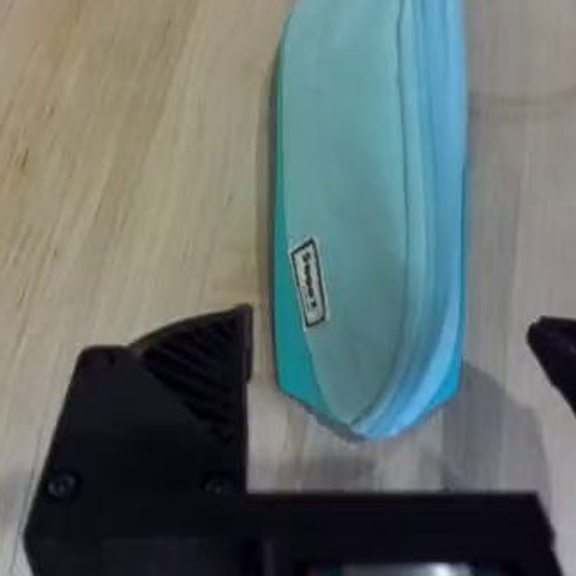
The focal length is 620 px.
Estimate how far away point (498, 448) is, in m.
0.268
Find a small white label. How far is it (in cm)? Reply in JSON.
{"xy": [306, 252], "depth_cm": 24.4}
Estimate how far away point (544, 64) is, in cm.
33.8
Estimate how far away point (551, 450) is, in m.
0.269
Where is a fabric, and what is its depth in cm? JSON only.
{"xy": [371, 67], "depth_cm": 22.1}
